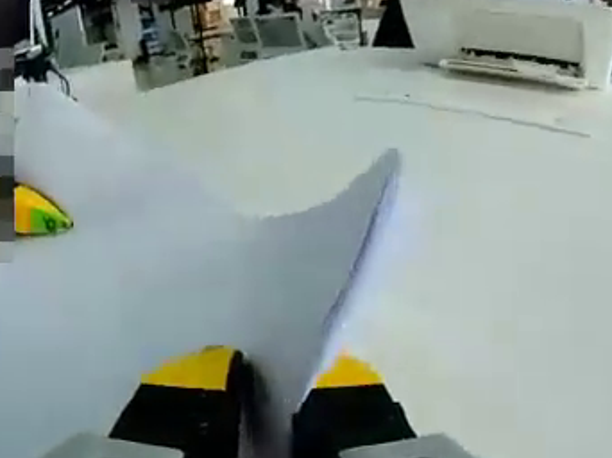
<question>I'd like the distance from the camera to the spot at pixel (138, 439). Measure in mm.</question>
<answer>Somewhere near 63 mm.</answer>
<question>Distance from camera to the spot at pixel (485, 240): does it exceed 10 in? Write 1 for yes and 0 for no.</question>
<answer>0</answer>
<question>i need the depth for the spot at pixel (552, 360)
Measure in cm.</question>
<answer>Roughly 11.2 cm.</answer>
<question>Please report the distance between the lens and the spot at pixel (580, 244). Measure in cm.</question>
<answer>About 16.5 cm.</answer>
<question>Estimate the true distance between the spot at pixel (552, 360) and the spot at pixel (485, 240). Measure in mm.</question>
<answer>Close to 80 mm.</answer>
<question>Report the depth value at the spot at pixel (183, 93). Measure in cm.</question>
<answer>Looks like 58.3 cm.</answer>
